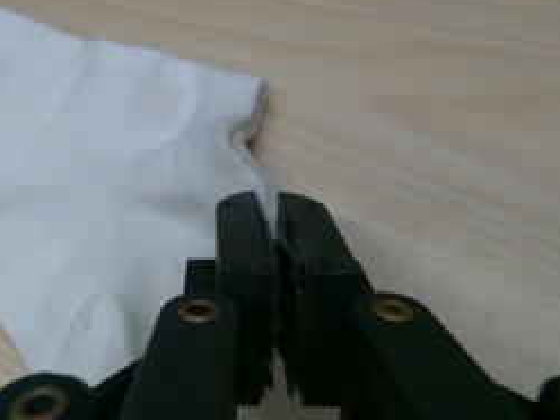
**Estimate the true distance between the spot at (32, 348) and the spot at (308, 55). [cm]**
10 cm

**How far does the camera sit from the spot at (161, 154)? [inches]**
5 in

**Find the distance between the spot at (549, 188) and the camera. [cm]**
12 cm

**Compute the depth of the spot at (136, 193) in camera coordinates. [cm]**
11 cm

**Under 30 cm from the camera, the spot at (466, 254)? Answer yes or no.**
yes

